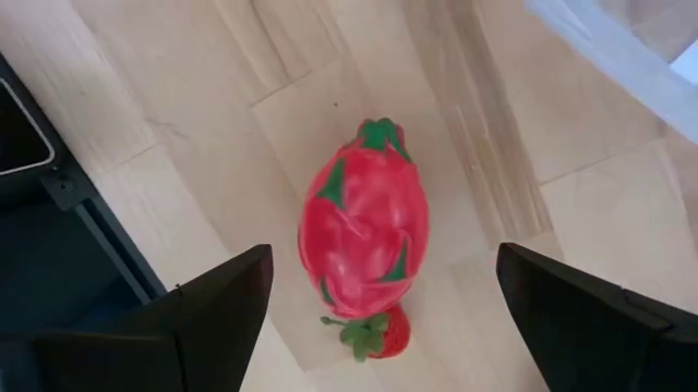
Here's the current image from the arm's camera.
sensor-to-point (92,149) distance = 6 inches
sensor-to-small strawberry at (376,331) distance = 6 inches
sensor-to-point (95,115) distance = 6 inches
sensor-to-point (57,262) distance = 7 inches
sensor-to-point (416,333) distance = 7 inches
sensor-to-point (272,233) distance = 6 inches
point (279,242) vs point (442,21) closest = point (442,21)
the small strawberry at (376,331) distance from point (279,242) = 2 inches
